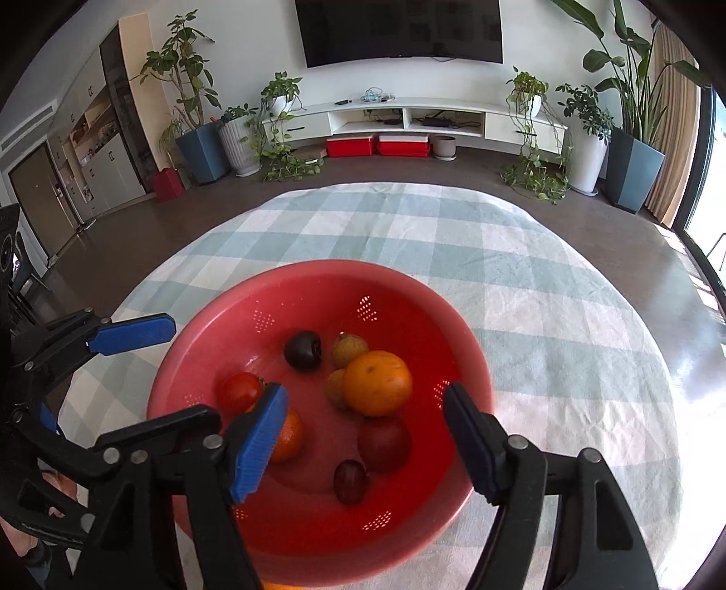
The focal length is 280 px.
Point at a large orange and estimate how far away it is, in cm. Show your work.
Pixel: (376, 381)
Edges: (343, 383), (412, 383)
Apparent size = 412 - 343 = 69 px
True size ~ 3.9 cm
Distance from the camera = focal length * true size / apparent size = 280 * 3.9 / 69 = 15.8 cm
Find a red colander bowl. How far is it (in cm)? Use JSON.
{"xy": [301, 537], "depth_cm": 10.1}
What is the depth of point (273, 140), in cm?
163.3
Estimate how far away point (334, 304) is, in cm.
20.1
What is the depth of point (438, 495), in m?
0.093
